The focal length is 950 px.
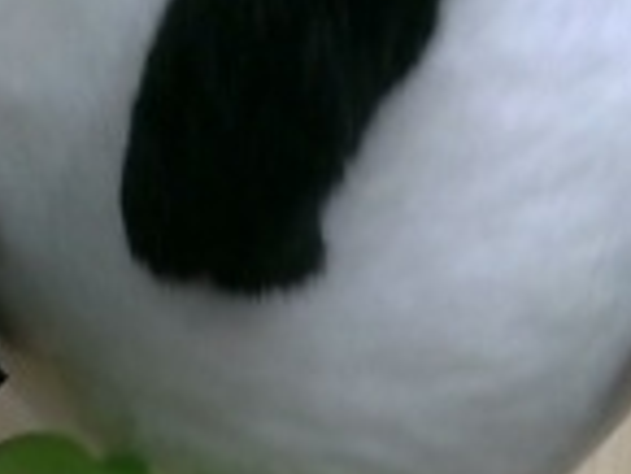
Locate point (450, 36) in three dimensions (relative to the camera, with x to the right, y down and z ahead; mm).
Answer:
(11, -16, 75)

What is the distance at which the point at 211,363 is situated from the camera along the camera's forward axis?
85 mm

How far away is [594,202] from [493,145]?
1.1 cm

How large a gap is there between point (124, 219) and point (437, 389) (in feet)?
0.103

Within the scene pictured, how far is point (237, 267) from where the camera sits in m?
0.081

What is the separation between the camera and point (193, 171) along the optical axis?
0.079 metres

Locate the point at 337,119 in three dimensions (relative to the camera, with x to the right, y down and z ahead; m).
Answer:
(0.002, -0.009, 0.076)

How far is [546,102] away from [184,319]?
36 millimetres

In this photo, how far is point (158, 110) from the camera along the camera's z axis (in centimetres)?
7.8

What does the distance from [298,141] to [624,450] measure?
0.561 ft

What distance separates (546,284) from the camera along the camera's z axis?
0.084 metres

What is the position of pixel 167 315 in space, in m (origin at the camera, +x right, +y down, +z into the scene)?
(-0.013, 0.007, 0.085)

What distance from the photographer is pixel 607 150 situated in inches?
3.16

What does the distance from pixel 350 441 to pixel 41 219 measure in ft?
0.115

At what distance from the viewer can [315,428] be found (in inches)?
3.40

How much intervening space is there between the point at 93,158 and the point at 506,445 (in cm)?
4.6

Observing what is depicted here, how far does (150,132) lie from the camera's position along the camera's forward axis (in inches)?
3.13

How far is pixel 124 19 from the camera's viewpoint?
7.9 cm
